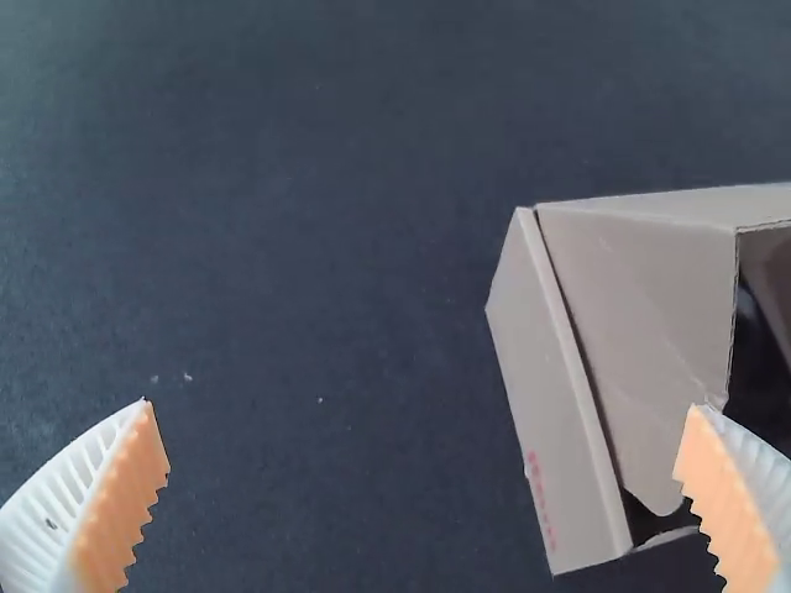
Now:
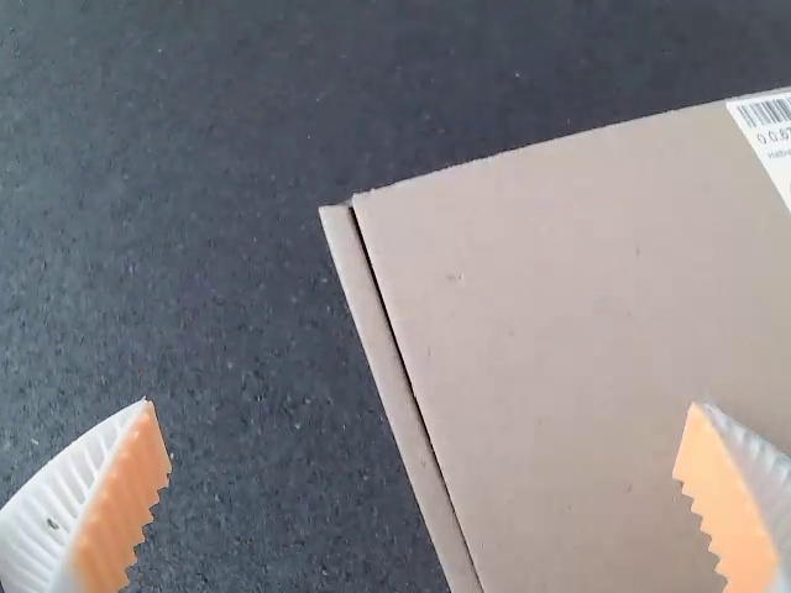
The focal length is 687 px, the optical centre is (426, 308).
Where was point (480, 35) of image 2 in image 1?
[565, 147]
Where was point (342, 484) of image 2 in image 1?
[454, 428]
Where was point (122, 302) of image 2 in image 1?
[289, 280]
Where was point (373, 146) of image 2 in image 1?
[490, 209]
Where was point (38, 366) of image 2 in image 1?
[201, 316]
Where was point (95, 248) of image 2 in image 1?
[266, 239]
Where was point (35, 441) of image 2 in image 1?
[187, 374]
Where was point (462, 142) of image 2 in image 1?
hidden
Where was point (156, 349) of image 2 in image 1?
[316, 318]
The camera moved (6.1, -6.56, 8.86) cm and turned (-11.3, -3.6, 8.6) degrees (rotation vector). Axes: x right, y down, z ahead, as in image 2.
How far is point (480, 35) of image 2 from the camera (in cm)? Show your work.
Match in image 1: (565, 147)
Lens distortion: too large to triangulate
Depth ~ 25.7 cm
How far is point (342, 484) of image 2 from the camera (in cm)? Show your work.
Match in image 1: (454, 428)
Lens distortion: small
With the camera's turn undone = (454, 428) rotated by (11.3, 3.6, -8.6) degrees = (504, 283)
Parallax in y = 283 - 484 = -201 px
Pixels from centre = 283 - 308 = -25 px
Depth = (focal length * move down - pixels from centre * move ahead) / parallax = (687 * (-6.56) - (-25) * 8.86) / (-201) = (-4506.72 - (-221.5)) / (-201) = -4285.22 / (-201) = 21.3 cm
